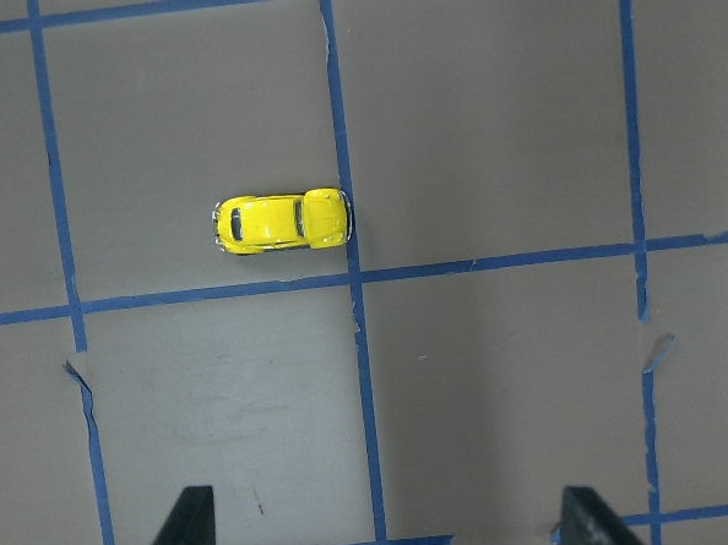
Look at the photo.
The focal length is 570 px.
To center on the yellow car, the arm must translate left.
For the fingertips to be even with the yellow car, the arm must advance 0.302 metres.
